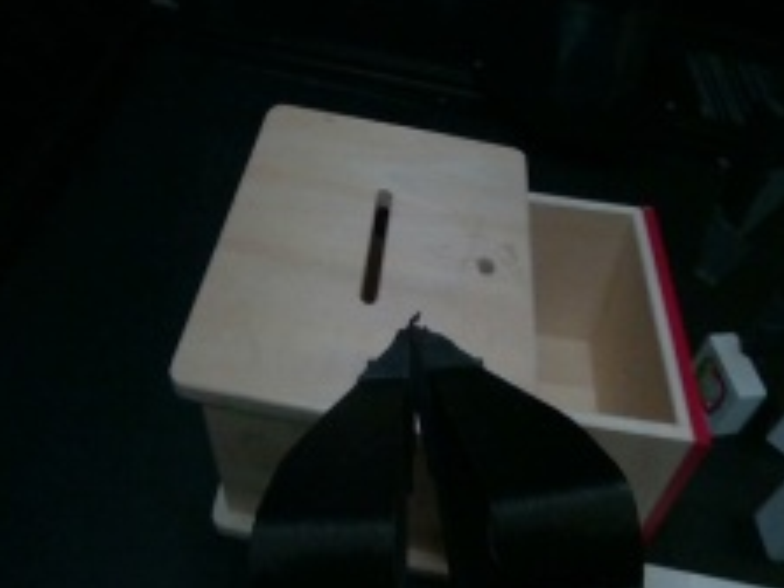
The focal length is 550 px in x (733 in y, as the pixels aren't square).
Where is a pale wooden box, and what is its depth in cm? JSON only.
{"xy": [568, 302], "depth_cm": 34.0}
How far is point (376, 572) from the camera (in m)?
0.070
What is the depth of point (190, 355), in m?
0.220
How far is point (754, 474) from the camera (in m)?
0.339
